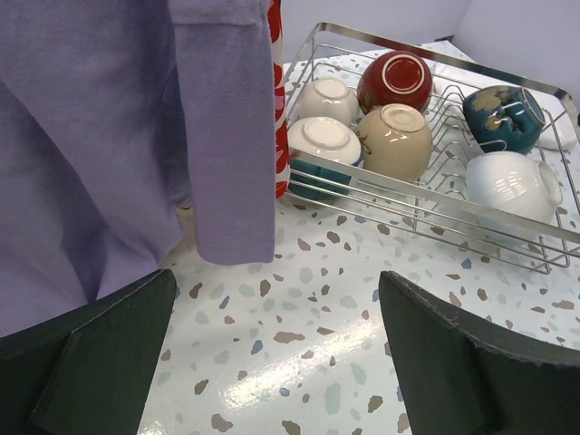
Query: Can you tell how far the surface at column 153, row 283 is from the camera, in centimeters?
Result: Approximately 12.5 cm.
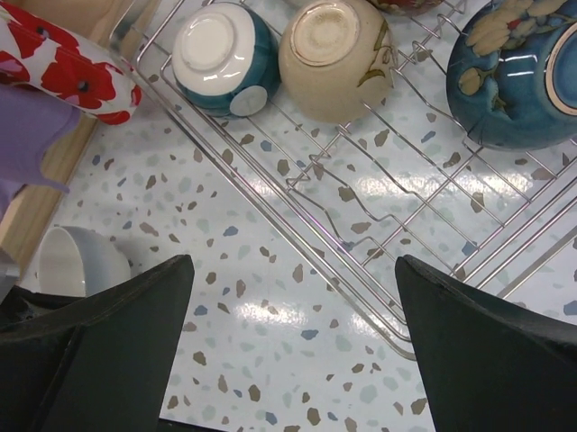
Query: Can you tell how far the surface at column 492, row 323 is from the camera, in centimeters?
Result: Approximately 7.8 cm.
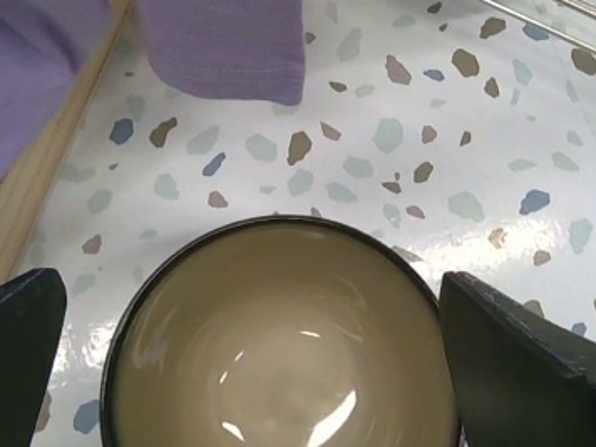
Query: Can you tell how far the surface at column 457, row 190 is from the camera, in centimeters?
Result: Approximately 34.9 cm.
